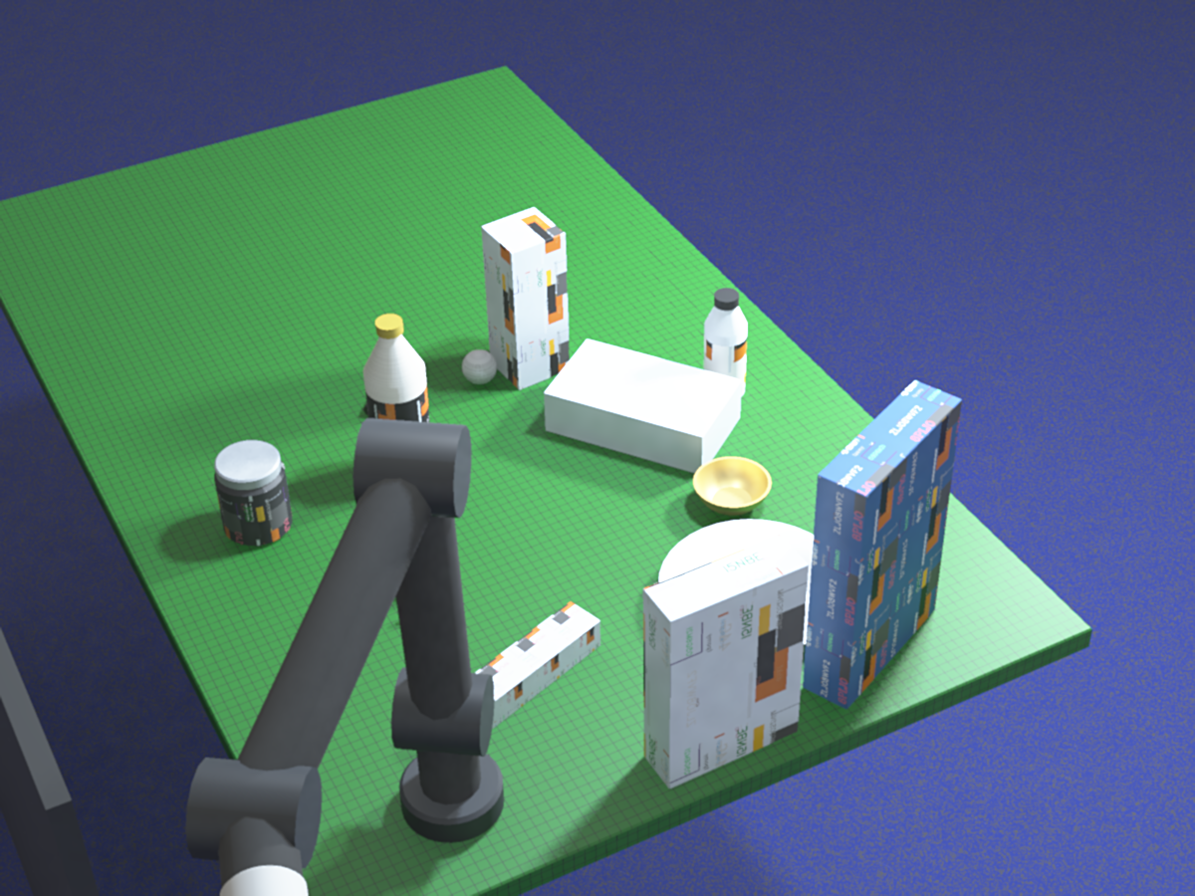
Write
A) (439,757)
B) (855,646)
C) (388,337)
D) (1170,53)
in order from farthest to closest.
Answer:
(1170,53), (388,337), (855,646), (439,757)

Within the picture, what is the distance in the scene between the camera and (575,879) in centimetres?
280.4

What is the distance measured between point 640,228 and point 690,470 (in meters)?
0.527

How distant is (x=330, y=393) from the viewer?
2.399 m

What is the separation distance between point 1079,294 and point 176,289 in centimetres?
203.8

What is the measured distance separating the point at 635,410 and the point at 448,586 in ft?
2.143

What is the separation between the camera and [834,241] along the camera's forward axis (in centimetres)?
408.0

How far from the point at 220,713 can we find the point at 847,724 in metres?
0.642

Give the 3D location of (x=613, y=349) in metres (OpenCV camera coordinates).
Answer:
(0.020, -0.120, 2.360)

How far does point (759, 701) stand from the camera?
1890 mm

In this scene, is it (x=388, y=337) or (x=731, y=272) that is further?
(x=731, y=272)

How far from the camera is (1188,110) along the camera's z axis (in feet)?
14.683

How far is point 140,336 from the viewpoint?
250.1 cm

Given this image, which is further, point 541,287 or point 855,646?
point 541,287

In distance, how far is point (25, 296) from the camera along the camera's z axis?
2576mm

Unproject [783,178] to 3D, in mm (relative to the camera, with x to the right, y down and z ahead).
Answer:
(411, -596, 4276)

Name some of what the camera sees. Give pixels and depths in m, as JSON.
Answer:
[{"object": "bowl", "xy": [732, 485], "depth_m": 2.242}]

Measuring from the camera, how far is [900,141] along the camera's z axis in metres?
4.389
